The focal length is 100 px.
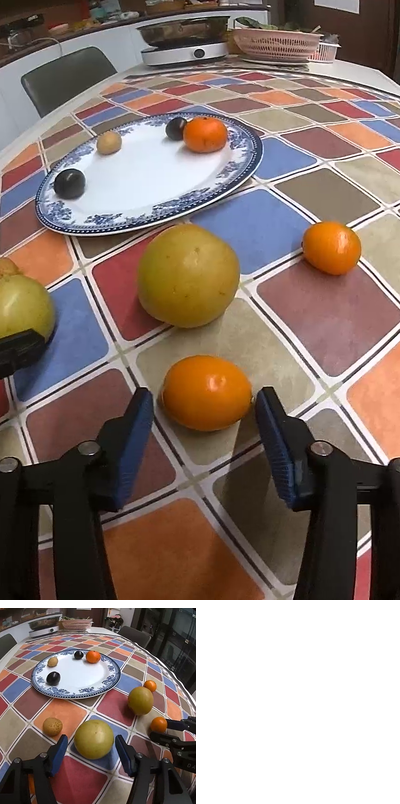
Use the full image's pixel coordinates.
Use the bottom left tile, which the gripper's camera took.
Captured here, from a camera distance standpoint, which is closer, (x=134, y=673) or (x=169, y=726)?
(x=169, y=726)

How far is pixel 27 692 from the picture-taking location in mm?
164

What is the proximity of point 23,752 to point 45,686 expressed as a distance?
12.6 centimetres

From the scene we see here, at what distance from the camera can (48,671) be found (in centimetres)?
20.5

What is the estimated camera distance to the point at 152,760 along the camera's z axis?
0.068 metres

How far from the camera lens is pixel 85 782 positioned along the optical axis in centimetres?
9.4

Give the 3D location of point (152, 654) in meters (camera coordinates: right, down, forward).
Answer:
(0.939, -0.898, 1.280)

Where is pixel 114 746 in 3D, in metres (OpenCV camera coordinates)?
(0.024, 0.058, 0.131)

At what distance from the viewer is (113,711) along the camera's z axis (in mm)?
167

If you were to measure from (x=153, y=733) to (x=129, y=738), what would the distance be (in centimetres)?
4.2

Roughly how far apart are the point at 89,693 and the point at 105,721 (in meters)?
0.057

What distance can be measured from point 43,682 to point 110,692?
140 mm

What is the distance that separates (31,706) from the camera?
5.81 inches

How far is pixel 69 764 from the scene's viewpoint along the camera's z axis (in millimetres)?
106

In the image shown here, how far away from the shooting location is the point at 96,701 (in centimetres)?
17.5

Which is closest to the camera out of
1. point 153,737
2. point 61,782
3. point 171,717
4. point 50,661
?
point 61,782

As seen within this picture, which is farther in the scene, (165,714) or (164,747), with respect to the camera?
(165,714)
